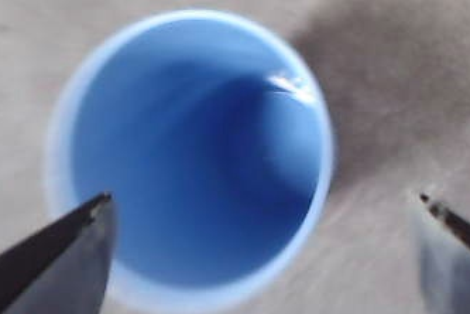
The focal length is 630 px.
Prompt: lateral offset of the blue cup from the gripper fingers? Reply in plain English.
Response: Roughly 3.4cm left.

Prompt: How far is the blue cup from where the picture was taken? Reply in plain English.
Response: About 25.9cm from the camera.

